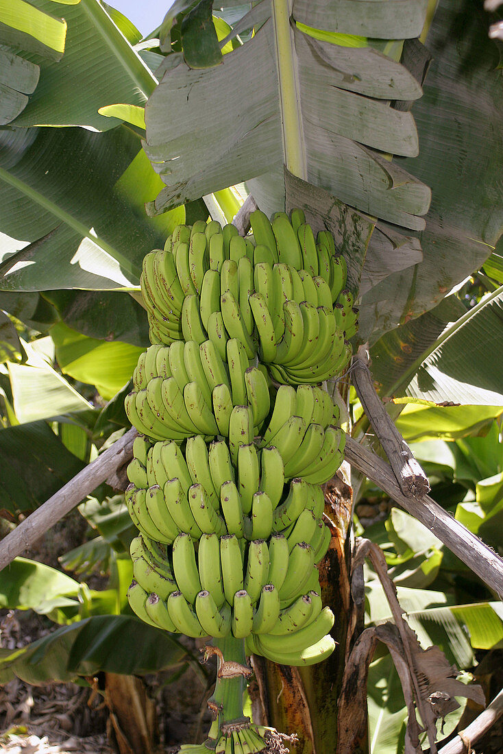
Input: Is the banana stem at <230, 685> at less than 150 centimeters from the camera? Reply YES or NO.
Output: YES
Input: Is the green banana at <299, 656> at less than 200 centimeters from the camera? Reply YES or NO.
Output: YES
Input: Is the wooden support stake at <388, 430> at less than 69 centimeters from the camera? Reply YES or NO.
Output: NO
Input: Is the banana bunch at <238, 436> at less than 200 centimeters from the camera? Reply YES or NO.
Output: YES
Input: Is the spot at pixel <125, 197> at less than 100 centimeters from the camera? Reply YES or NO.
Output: NO
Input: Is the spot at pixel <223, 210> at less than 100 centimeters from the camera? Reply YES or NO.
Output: NO
